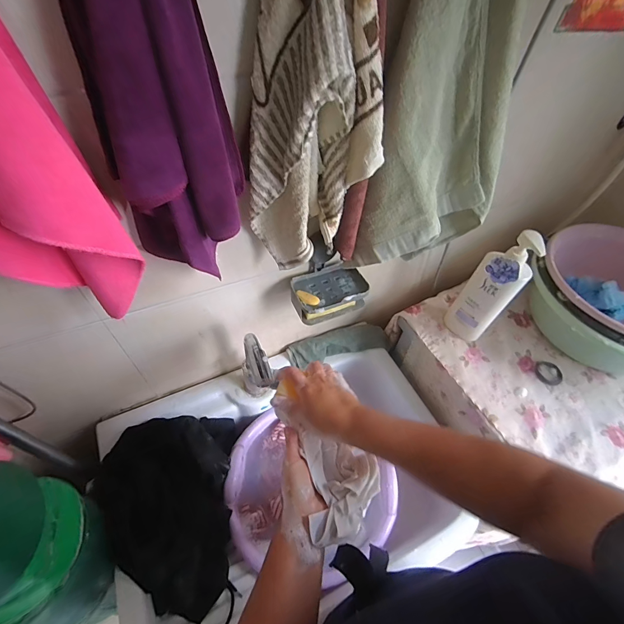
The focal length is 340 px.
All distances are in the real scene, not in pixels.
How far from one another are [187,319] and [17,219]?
335 millimetres

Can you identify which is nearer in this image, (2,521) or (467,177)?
(2,521)

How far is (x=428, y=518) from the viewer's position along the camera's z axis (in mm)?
675

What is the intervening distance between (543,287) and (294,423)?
606mm

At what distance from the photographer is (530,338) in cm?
76.9

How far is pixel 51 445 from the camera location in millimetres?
609

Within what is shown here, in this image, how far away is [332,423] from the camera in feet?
1.326

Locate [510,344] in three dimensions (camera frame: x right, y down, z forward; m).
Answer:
(0.452, 0.074, 0.756)

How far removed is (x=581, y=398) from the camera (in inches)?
26.77

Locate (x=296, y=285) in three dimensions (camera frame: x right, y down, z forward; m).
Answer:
(-0.028, -0.047, 0.628)

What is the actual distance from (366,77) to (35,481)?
0.570 meters

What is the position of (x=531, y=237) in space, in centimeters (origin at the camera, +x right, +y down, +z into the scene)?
(36.3, -12.2, 55.5)

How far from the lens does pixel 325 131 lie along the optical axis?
407mm

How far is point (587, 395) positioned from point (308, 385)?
0.632 m

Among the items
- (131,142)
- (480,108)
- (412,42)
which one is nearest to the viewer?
(131,142)

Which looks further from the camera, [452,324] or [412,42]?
[452,324]

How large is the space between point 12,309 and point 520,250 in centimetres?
79.0

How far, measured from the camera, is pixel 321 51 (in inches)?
12.55

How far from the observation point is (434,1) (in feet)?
1.160

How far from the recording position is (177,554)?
0.556 meters

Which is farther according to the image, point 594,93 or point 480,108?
point 594,93

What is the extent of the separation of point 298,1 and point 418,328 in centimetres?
60.5

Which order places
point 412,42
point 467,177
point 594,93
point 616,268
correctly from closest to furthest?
point 412,42 → point 467,177 → point 594,93 → point 616,268
